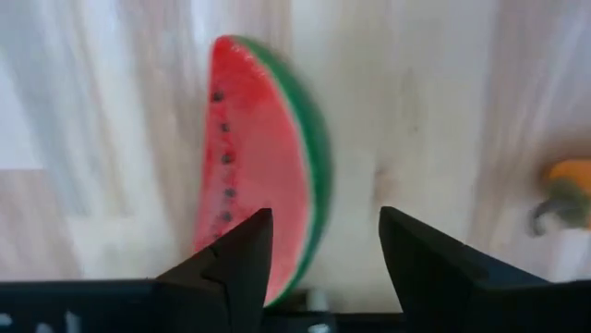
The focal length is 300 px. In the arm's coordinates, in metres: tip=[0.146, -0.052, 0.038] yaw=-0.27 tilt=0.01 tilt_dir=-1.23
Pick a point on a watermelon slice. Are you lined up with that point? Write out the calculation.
Watermelon slice: at (265, 170)
Going straight down, the gripper lands at: (318, 177)
Gap right in the image ≈ -0.026 m
Gap up in the image ≈ 0.005 m
Image right, in the arm's axes = (cos(yaw), sin(yaw)) = (cos(-0.27), sin(-0.27)) = (0.964, -0.267)
Image up, in the arm's axes = (-sin(yaw), cos(yaw)) = (0.267, 0.964)
Move = gap right * image right + gap up * image up = -0.026 * (0.964, -0.267) + 0.005 * (0.267, 0.964) = (-0.024, 0.012) m
Goal = tip + move = (0.146, -0.052) + (-0.024, 0.012) = (0.122, -0.040) m
Distance to move = sqrt((-0.024)^2 + 0.012^2) = 0.027 m
Lined up (within 0.02 m)? 0.027 >= 0.02, so no
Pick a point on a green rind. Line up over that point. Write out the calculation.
Green rind: at (302, 106)
Going straight down, the gripper lands at: (318, 177)
Gap right in the image ≈ -0.007 m
Gap up in the image ≈ 0.034 m
Image right, in the arm's axes = (cos(yaw), sin(yaw)) = (cos(-0.27), sin(-0.27)) = (0.964, -0.267)
Image up, in the arm's axes = (-sin(yaw), cos(yaw)) = (0.267, 0.964)
Move = gap right * image right + gap up * image up = -0.007 * (0.964, -0.267) + 0.034 * (0.267, 0.964) = (0.002, 0.035) m
Goal = tip + move = (0.146, -0.052) + (0.002, 0.035) = (0.148, -0.017) m
Distance to move = sqrt(0.002^2 + 0.035^2) = 0.035 m
Lined up already (within 0.02 m)? 0.035 >= 0.02, so no
